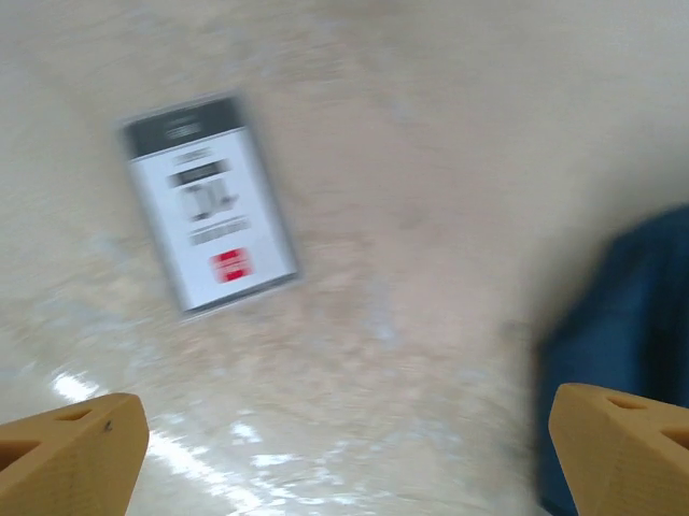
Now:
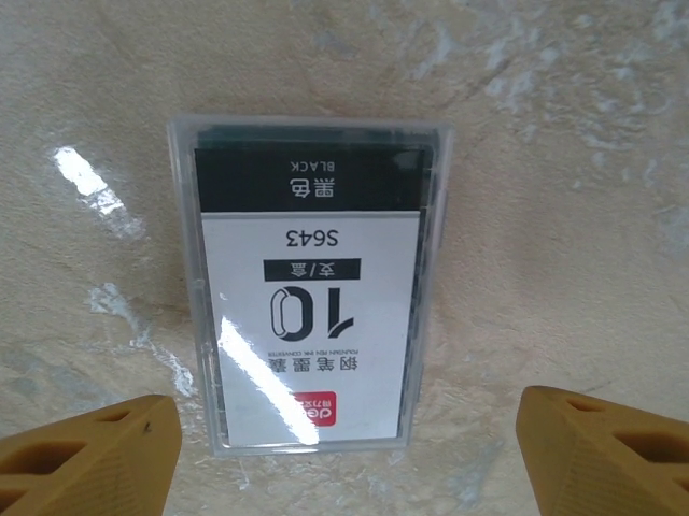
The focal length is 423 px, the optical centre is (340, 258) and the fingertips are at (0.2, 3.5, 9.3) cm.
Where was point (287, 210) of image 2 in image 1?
[177, 144]
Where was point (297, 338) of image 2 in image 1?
[203, 214]
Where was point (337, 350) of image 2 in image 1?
[230, 218]
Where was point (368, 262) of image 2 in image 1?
[232, 159]
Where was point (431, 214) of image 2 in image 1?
[255, 130]
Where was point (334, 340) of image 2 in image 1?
[230, 211]
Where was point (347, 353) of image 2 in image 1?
[236, 218]
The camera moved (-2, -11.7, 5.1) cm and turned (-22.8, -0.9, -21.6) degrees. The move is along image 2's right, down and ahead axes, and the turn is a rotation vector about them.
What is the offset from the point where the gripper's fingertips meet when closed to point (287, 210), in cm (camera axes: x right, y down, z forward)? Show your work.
Same point in image 1: (177, 144)
Lens distortion: small
With the camera's turn undone = (177, 144) rotated by (22.8, 0.9, 21.6) degrees = (247, -137)
Shift in y = -137 - 210 = -347 px
Pixels from centre = -137 - 258 = -395 px
Depth = (focal length * move down - pixels from centre * move ahead) / shift = (423 * (-11.7) - (-395) * 5.1) / (-347) = (-4949.1 - (-2014.5)) / (-347) = -2934.6 / (-347) = 8.5 cm
Right of the camera = (x - centre x) * depth / focal length = (287 - 340) * 8.5 / 423 = -1.1 cm
Down from the camera = (y - centre y) * depth / focal length = (210 - 258) * 8.5 / 423 = -1.0 cm
From the fingertips = (right, down, depth) - fingertips = (-1.1, -1.0, 8.5) - (0.2, 3.5, 9.3) = (-1.3, -4.5, -0.8) cm
Between the fingers? no
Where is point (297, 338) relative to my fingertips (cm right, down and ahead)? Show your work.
Same point in image 1: (203, 214)
Lens distortion: small
With the camera's turn undone = (203, 214) rotated by (22.8, 0.9, 21.6) degrees = (254, -27)
Shift in y = -27 - 338 = -365 px
Pixels from centre = -27 - 258 = -285 px
Depth = (focal length * move down - pixels from centre * move ahead) / shift = (423 * (-11.7) - (-285) * 5.1) / (-365) = (-4949.1 - (-1453.5)) / (-365) = -3495.6 / (-365) = 9.6 cm
Right of the camera = (x - centre x) * depth / focal length = (297 - 340) * 9.6 / 423 = -1.0 cm
Down from the camera = (y - centre y) * depth / focal length = (338 - 258) * 9.6 / 423 = 1.8 cm
From the fingertips = (right, down, depth) - fingertips = (-1.0, 1.8, 9.6) - (0.2, 3.5, 9.3) = (-1.2, -1.7, 0.3) cm
Between the fingers? maybe
